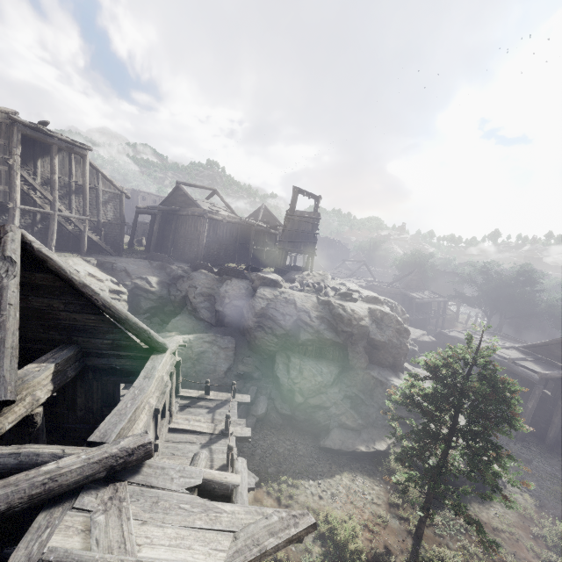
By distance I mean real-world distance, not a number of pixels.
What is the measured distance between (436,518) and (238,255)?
2772cm

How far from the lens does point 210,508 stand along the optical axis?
4.30 metres

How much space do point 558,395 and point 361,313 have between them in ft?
47.2

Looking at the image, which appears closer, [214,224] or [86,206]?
[86,206]

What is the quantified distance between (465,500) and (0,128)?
32.8m

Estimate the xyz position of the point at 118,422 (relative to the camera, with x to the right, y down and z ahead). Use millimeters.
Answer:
(-3141, 2734, 5418)

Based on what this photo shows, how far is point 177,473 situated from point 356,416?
12.6 m

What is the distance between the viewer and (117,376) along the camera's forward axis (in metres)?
8.80

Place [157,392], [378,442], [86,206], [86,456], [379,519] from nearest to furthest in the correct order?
1. [86,456]
2. [157,392]
3. [379,519]
4. [378,442]
5. [86,206]

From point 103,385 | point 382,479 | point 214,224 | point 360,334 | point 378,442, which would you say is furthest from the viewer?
point 214,224

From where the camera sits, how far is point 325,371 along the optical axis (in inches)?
640

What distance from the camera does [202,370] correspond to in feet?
53.5

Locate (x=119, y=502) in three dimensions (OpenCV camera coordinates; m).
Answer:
(-2.24, 3.08, 3.90)

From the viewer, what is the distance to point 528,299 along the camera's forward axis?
3972 centimetres

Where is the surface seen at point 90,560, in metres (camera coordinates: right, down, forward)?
(-2.12, 3.12, 3.14)

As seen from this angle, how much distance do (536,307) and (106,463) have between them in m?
51.8

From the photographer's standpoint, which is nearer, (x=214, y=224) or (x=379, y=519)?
(x=379, y=519)

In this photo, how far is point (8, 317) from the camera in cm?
619

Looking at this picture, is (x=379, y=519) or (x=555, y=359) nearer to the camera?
(x=379, y=519)

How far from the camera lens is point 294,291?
20.0 meters

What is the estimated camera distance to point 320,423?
48.7 ft

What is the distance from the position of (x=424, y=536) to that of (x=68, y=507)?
12570 millimetres

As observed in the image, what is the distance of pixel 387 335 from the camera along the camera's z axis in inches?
695
